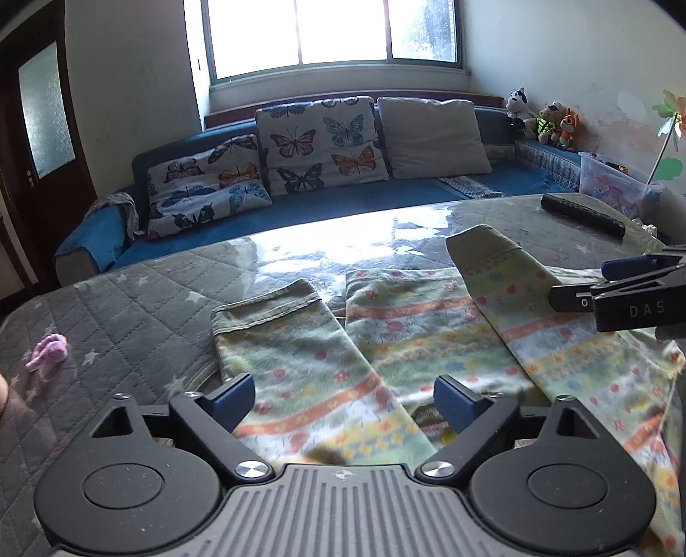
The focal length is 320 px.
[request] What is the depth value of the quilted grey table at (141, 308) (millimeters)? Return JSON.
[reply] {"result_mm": 307}
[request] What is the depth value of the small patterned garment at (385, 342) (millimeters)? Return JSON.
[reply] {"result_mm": 249}
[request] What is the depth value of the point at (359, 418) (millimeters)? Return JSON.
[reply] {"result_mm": 193}
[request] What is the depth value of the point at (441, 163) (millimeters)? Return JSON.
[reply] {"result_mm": 1538}
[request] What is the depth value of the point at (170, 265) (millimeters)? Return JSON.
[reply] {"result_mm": 372}
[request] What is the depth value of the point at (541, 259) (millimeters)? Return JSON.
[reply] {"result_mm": 326}
